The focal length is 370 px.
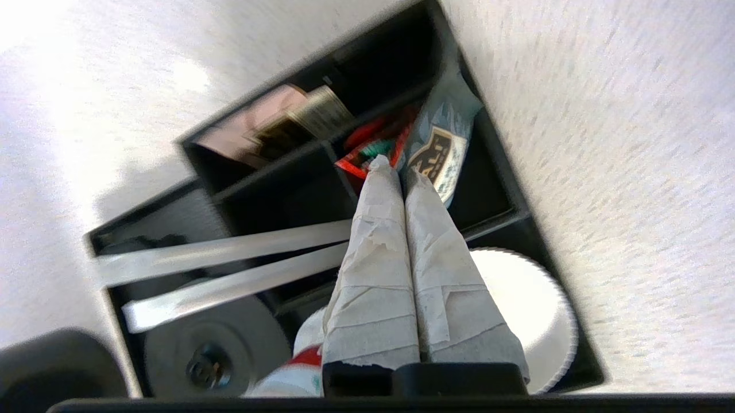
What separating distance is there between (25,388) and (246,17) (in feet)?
1.17

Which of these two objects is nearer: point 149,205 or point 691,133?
point 691,133

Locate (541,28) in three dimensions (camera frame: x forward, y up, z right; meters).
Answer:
(0.248, 0.120, 0.116)

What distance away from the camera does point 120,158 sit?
34.3 centimetres

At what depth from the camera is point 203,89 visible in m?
0.32

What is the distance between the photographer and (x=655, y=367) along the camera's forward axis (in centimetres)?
23.4

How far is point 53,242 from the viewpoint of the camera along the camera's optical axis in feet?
1.24

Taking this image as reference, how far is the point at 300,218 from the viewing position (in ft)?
0.98

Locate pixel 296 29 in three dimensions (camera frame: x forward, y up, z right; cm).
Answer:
(29.2, 14.1, -5.7)

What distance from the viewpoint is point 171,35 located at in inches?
12.80

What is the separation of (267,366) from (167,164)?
0.646ft

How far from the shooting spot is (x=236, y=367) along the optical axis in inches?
11.92

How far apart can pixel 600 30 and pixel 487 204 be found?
134 millimetres

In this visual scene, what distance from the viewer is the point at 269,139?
0.26 m

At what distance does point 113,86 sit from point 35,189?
0.14 m

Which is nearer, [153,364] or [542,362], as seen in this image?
[542,362]

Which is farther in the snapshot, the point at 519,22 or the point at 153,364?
the point at 153,364

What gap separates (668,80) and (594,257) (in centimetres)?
12.1

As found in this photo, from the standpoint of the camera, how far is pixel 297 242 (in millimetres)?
258

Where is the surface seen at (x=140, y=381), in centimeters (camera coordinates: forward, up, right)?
(33.0, -15.9, -20.6)

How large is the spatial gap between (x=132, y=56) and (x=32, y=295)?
0.27 metres
